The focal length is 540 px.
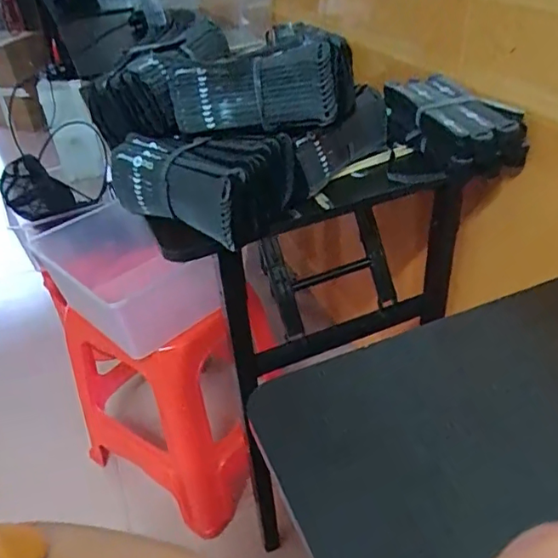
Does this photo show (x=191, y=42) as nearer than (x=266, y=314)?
Yes

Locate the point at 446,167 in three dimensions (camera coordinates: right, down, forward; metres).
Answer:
(0.217, -0.144, 0.700)

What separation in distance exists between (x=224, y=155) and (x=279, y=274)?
22.7 centimetres

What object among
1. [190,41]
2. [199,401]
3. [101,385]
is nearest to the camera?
[190,41]

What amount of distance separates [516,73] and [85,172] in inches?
65.62

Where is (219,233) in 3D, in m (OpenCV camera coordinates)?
(-0.066, -0.051, 0.606)

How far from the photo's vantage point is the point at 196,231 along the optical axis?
25.12 inches

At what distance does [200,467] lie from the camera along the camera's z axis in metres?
1.03

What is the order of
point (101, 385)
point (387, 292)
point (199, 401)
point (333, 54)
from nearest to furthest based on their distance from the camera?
point (333, 54)
point (387, 292)
point (199, 401)
point (101, 385)

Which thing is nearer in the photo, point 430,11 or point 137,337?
point 430,11

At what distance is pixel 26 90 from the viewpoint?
2278 mm

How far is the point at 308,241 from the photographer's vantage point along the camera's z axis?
1587 mm

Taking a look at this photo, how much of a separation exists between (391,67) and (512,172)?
477mm

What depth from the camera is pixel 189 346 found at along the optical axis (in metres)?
0.91

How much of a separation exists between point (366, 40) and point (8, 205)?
0.87 m

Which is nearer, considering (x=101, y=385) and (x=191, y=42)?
(x=191, y=42)

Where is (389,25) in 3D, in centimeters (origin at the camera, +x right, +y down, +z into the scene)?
(20.9, -48.2, 102.5)

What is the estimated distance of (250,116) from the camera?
2.113 ft

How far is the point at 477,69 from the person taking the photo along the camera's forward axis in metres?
0.79

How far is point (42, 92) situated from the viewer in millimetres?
2063

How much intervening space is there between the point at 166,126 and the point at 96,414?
680mm

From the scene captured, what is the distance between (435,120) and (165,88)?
34.7cm

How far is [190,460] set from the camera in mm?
1026
